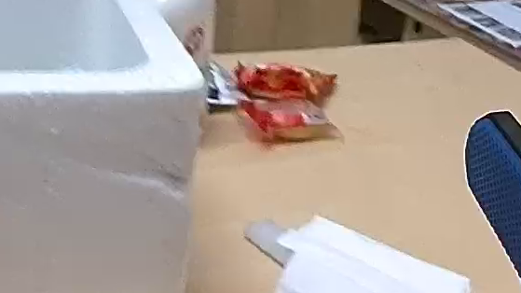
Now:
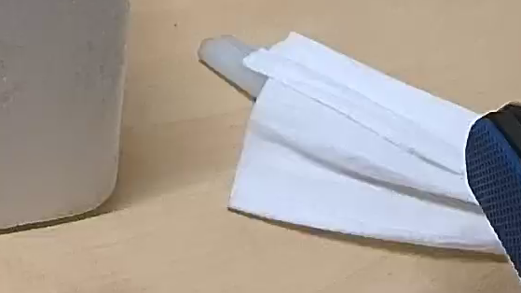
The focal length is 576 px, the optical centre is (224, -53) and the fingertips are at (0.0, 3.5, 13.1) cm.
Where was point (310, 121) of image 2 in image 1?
[324, 283]
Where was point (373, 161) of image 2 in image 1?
out of view
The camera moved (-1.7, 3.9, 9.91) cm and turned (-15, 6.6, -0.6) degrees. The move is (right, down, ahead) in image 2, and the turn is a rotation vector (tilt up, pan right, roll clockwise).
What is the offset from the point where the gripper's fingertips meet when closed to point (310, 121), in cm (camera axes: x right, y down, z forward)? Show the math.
In image 1: (324, 283)
Lens distortion: too large to triangulate
Depth ≈ 23.9 cm
Right of the camera ≈ 3.7 cm
Down from the camera ≈ 7.5 cm
From the fingertips = (right, down, depth) − fingertips = (3.7, 7.5, 23.9) − (0.0, 3.5, 13.1) = (3.7, 4.0, 10.8) cm
Is that point where the fingertips would close? no
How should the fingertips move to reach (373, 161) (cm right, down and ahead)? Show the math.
In image 1: out of view, so can't triangulate
Depth ≈ 22.1 cm
Right of the camera ≈ 6.2 cm
Down from the camera ≈ 8.9 cm
From the fingertips = (right, down, depth) − fingertips = (6.2, 8.9, 22.1) − (0.0, 3.5, 13.1) = (6.2, 5.4, 9.0) cm
Is that point where the fingertips would close? no
